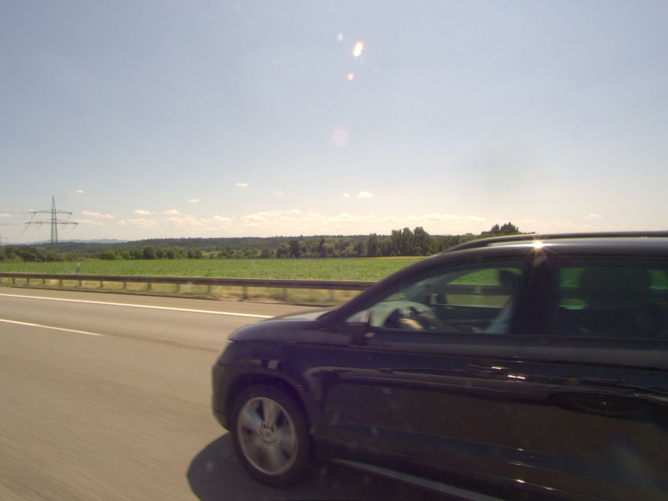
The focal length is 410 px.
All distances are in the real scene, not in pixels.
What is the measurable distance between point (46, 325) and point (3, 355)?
3.26 metres

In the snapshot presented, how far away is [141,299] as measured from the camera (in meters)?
15.9

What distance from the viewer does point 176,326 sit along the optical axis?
30.4ft

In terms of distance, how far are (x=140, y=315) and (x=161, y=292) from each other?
704 centimetres

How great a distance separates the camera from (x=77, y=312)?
11.7 meters

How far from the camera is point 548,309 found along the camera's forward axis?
204 cm

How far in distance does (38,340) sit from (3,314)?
5177 mm

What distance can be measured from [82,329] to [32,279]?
69.8ft

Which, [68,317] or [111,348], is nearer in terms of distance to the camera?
[111,348]

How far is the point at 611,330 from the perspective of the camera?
3155 mm

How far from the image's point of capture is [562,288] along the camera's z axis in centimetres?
205

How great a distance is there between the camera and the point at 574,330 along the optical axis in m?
3.26

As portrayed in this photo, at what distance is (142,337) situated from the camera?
783 centimetres

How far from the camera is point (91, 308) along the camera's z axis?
12.7 meters

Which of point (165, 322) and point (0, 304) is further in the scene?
point (0, 304)

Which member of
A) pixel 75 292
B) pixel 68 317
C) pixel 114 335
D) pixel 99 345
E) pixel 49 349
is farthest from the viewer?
pixel 75 292

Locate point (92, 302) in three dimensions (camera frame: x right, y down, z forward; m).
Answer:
(-8.79, 1.83, 14.51)

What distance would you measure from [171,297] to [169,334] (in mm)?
8669

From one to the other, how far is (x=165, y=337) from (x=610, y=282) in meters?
7.67

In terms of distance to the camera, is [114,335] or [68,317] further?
[68,317]

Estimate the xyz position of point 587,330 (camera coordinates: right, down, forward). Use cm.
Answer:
(194, 59, 323)

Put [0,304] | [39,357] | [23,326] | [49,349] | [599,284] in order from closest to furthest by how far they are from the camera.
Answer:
[599,284]
[39,357]
[49,349]
[23,326]
[0,304]

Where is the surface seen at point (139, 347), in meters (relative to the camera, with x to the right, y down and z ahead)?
(-3.40, 1.63, 6.97)
